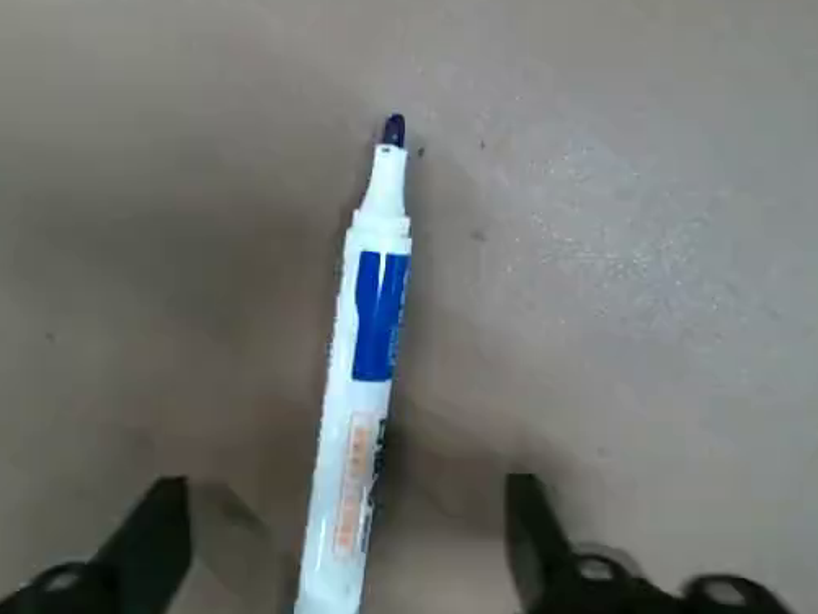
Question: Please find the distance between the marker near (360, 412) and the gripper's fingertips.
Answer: 1.1 in

